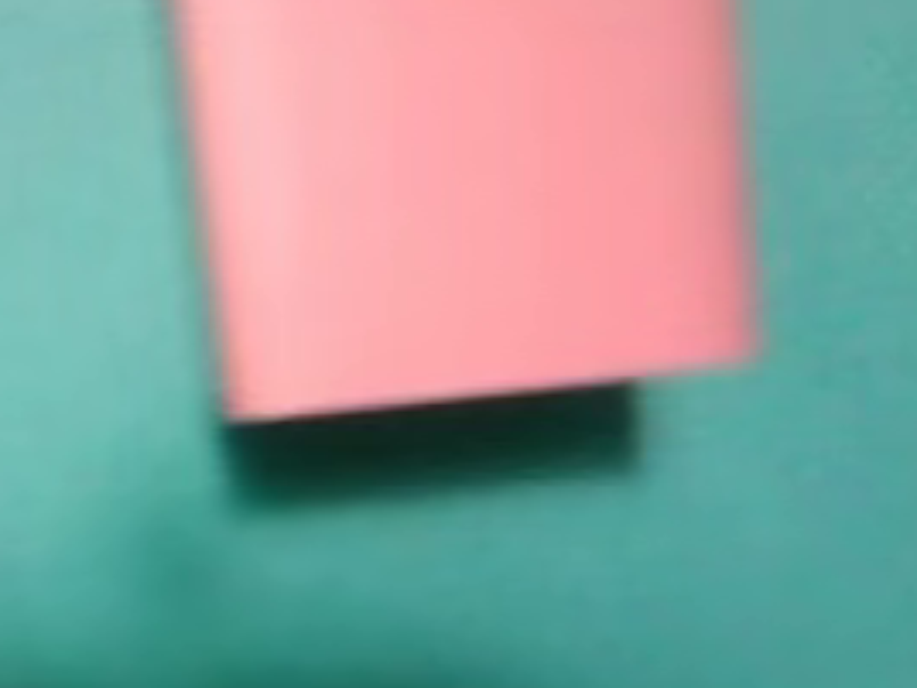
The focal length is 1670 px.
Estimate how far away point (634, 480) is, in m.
0.130
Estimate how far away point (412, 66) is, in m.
0.097
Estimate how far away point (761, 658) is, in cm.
13.3
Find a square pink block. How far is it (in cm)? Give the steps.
Location: (463, 94)
Edges: (194, 132), (737, 95)
Apparent span = √((737 - 194)² + (132 - 95)²) = 544 px
True span ≈ 3.2 cm
Distance = focal length × true span / apparent span = 1670 × 3.2 / 544 = 9.8 cm
